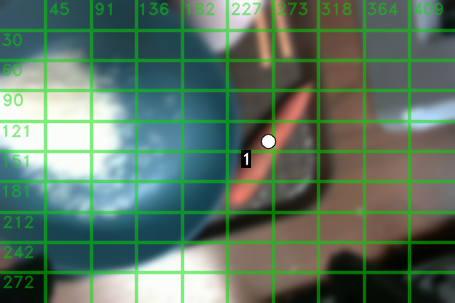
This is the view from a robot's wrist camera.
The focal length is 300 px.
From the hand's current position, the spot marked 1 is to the right.
